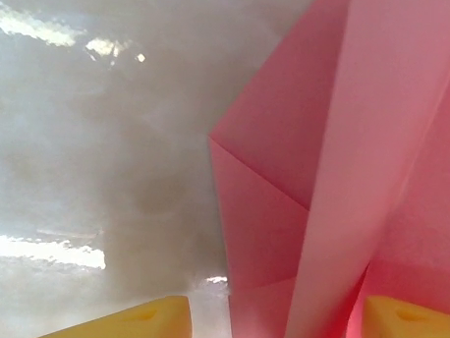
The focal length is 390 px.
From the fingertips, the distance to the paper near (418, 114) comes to 6 centimeters.
